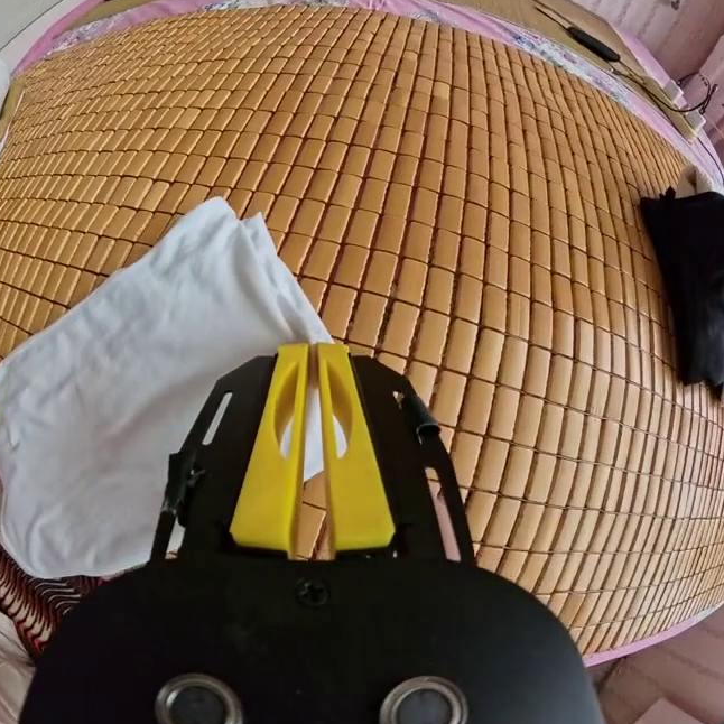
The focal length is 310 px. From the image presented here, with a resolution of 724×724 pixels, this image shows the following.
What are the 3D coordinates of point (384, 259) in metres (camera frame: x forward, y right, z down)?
(0.238, 0.019, -0.079)

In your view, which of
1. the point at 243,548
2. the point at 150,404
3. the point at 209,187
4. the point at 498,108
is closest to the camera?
the point at 243,548

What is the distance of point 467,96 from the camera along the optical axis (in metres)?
0.29

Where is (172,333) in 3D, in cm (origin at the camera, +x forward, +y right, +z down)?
(20.9, -14.4, -2.1)

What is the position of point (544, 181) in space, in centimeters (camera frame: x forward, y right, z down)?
(27.7, 20.3, -18.7)

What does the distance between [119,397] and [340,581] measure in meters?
0.24

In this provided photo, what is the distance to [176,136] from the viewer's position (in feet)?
0.82

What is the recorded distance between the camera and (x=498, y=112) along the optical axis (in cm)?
29.2

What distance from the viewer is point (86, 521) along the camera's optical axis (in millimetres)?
173

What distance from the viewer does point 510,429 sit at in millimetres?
226

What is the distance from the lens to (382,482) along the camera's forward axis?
71mm

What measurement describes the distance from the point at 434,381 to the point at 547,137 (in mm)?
346

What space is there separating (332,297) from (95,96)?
0.52 metres

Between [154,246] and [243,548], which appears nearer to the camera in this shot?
[243,548]

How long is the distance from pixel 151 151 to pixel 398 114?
0.28 m

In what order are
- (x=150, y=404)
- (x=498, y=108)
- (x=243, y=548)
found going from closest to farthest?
(x=243, y=548) < (x=150, y=404) < (x=498, y=108)

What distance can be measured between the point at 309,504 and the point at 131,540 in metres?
0.14

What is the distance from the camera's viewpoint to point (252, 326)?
8.60 inches

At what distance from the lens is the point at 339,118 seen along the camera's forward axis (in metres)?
0.27

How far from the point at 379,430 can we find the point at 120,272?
260 mm

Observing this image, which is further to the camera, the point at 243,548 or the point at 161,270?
the point at 161,270

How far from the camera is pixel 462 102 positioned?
0.29 m

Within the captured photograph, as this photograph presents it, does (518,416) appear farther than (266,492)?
Yes
